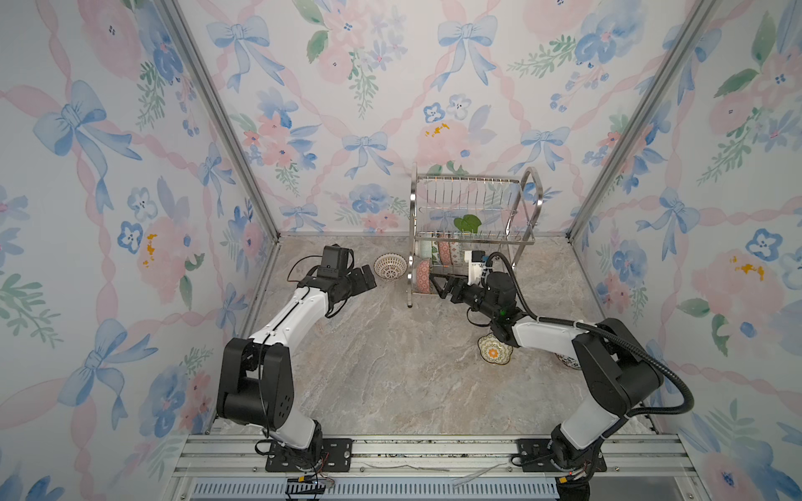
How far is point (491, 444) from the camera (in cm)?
78.6
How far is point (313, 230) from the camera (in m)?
1.25
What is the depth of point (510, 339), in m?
0.70
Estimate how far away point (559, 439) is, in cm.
67.1
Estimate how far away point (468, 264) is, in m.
0.81
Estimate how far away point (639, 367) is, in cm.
48.9
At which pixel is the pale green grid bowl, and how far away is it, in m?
(426, 245), 1.017 m
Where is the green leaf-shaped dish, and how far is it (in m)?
(470, 223), 0.874 m
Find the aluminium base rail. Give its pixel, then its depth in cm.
(455, 462), 75.1 cm
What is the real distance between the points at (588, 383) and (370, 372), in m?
0.56
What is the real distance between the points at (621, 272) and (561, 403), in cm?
47.0
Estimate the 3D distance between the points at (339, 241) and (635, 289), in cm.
100.0
